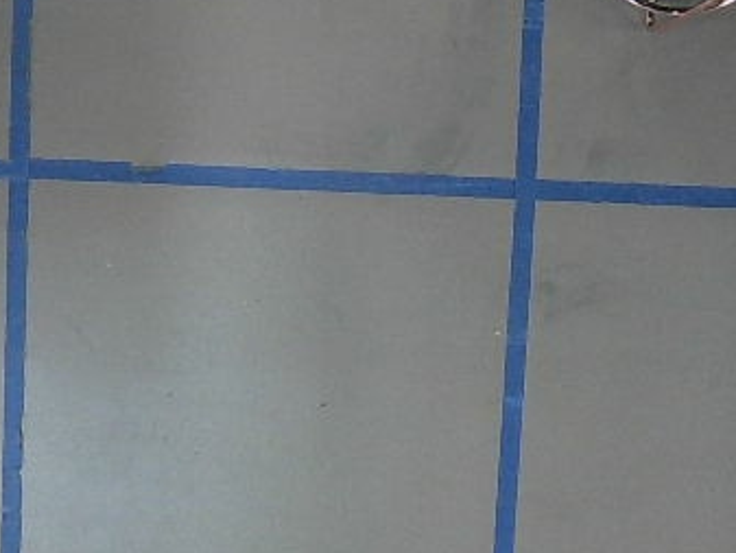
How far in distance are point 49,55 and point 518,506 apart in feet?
1.034

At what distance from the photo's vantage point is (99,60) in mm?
483

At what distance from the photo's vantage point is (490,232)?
48.5cm

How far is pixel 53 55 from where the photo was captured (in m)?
0.484

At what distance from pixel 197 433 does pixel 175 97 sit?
16.4 cm

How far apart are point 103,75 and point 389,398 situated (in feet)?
0.683

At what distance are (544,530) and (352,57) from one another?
0.249m

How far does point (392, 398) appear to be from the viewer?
0.496 metres

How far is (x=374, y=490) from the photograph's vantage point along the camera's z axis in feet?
1.647

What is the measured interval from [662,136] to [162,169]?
0.788ft

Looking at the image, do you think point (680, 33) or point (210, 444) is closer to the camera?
point (680, 33)

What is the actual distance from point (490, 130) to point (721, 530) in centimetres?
22.7

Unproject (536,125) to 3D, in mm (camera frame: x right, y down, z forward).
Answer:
(80, -72, 478)

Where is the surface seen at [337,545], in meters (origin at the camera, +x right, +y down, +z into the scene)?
(-0.015, 0.133, 0.506)

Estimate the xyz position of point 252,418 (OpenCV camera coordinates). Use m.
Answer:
(-0.057, 0.070, 0.500)

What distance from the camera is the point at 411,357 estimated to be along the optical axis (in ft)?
1.619

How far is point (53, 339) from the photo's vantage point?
1.641ft

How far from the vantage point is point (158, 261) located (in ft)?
1.619

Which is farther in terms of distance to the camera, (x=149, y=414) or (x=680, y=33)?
(x=149, y=414)

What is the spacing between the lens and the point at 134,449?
0.505m
